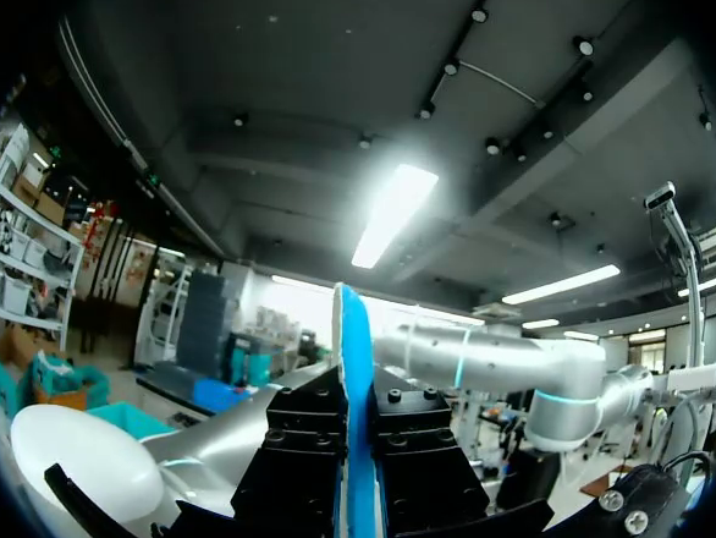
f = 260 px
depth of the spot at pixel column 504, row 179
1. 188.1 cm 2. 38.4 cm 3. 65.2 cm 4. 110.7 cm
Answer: 1
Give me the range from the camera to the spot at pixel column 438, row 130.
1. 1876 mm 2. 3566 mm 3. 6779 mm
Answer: 1
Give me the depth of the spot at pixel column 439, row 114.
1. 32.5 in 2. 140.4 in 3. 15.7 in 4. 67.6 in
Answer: 4
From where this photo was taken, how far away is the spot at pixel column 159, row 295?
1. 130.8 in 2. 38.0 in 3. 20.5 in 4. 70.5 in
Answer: 1
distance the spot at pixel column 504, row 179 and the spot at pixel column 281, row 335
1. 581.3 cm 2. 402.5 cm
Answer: 2
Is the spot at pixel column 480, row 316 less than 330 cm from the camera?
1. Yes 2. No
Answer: 2
